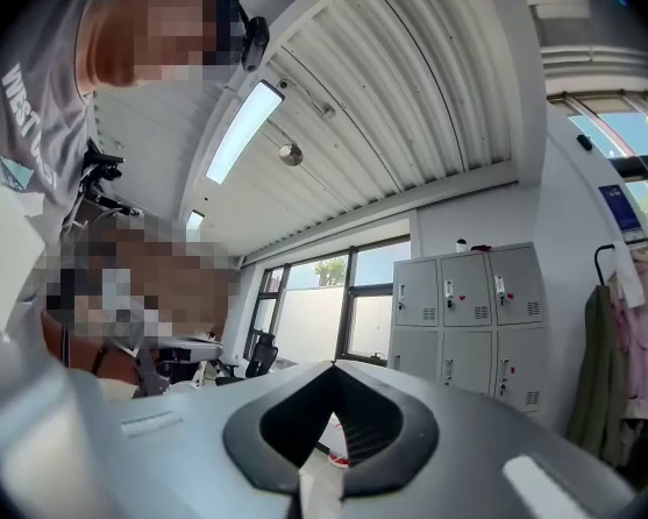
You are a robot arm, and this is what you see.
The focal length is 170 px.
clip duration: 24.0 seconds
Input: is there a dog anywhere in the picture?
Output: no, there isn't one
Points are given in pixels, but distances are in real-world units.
Input: Distance of the spot at (x=254, y=165) relative to the spot at (x=400, y=269)?
Output: ~1.94 meters
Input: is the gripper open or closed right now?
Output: it's open
Input: What's the camera's distance to the spot at (x=329, y=243)?
Output: ~2.69 meters
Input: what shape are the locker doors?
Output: rectangular
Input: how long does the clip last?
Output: 24.0 seconds
Input: Find which of the lockers near (x=465, y=320) and the spot at (x=266, y=269) lies farther from the camera.
Output: the spot at (x=266, y=269)
